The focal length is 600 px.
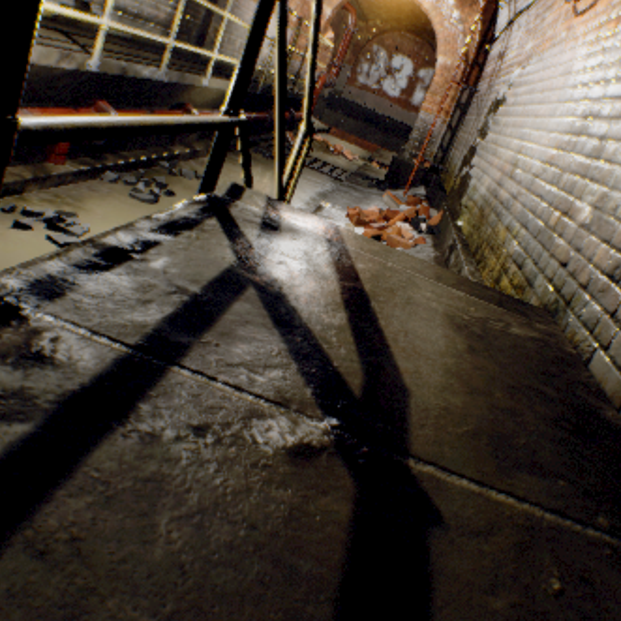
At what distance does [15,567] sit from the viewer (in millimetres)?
616

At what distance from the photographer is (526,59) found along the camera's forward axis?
5.42 m

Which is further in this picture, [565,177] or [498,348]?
[565,177]

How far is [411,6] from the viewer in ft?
69.1

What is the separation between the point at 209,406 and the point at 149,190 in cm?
496

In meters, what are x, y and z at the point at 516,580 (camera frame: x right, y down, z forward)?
(0.29, 0.37, 0.82)

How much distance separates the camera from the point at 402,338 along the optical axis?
4.98 ft

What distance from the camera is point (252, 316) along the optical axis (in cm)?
133

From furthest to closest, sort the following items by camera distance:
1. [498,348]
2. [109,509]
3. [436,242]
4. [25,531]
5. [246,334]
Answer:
1. [436,242]
2. [498,348]
3. [246,334]
4. [109,509]
5. [25,531]

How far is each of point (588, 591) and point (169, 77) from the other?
6.11 meters

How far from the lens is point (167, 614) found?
0.62 metres

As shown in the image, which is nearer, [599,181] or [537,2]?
[599,181]

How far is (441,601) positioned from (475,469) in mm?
345

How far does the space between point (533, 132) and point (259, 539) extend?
390 cm

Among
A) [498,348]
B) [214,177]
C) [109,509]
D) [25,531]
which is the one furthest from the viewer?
[214,177]

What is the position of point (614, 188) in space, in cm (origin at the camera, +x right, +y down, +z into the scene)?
(117, -47, 216)

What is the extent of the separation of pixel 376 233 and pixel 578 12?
2.61 metres

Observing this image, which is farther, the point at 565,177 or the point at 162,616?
the point at 565,177

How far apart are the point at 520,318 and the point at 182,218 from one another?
1231mm

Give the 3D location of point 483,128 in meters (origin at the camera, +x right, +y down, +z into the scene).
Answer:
(1.98, -2.08, 6.54)

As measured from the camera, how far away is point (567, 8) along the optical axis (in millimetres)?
4246

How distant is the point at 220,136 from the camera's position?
6.96 ft

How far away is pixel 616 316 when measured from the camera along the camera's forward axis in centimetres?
178
